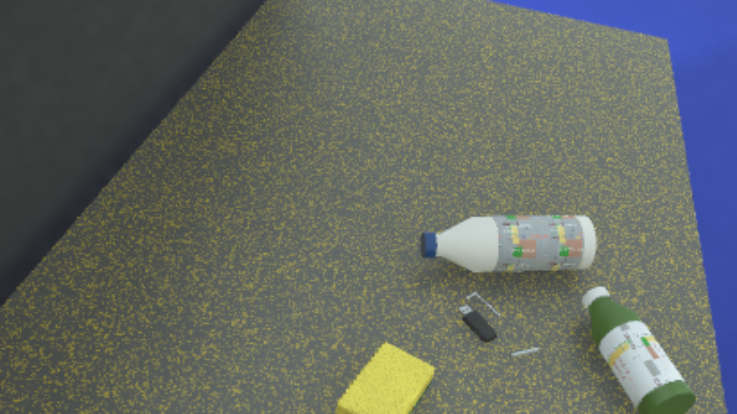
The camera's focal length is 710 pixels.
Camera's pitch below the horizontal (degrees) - 39°
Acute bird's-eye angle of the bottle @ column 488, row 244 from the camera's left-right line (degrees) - 7°
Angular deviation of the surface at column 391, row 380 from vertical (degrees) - 90°
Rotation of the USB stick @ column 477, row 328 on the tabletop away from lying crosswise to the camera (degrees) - 57°
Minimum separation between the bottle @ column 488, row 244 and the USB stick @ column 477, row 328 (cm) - 5 centimetres
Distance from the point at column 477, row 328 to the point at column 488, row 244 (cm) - 10 centimetres
